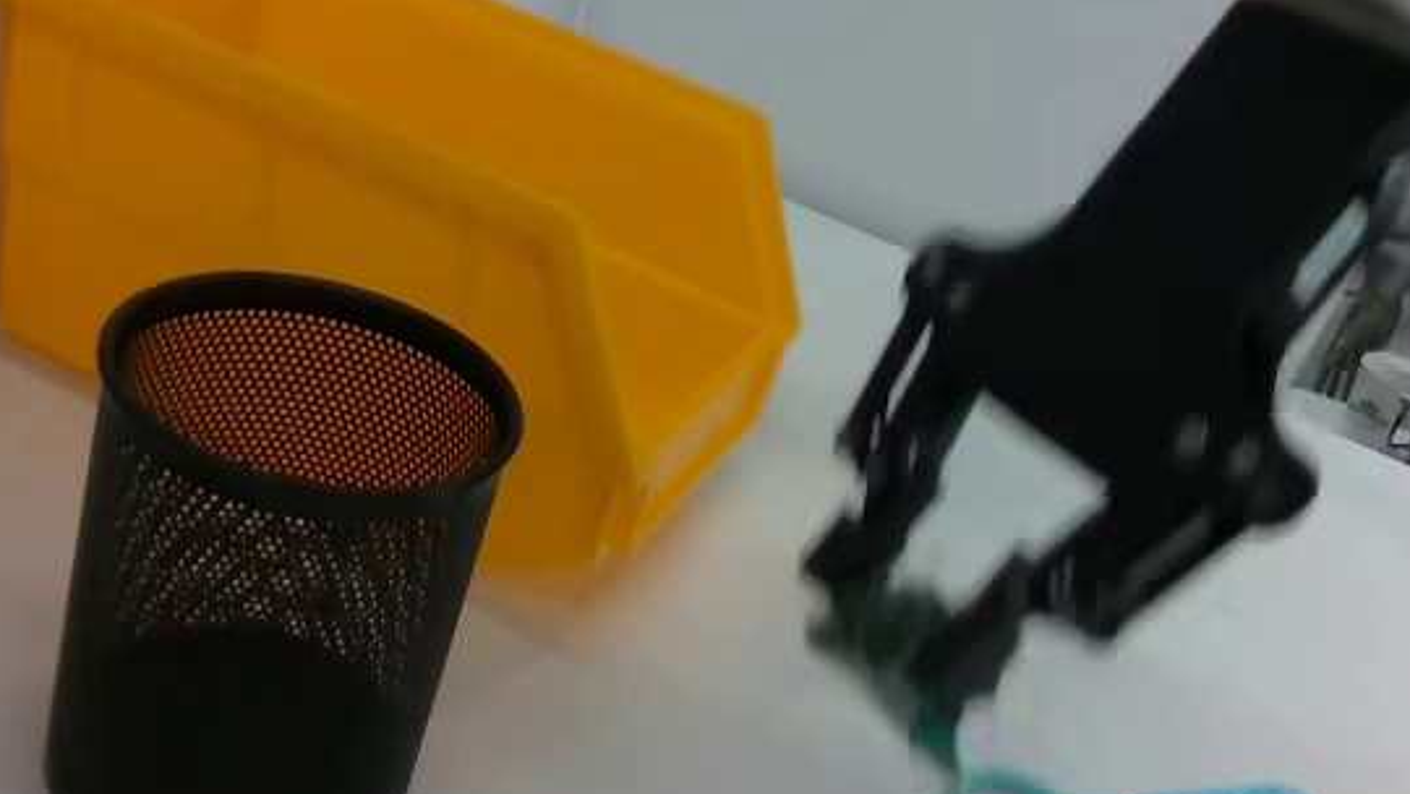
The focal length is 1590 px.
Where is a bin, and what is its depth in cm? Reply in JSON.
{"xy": [249, 92], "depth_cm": 40.2}
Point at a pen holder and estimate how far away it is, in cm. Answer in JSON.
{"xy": [301, 450], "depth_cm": 36.0}
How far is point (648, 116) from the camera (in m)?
0.501
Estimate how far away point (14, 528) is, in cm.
40.9
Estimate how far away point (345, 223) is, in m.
0.409
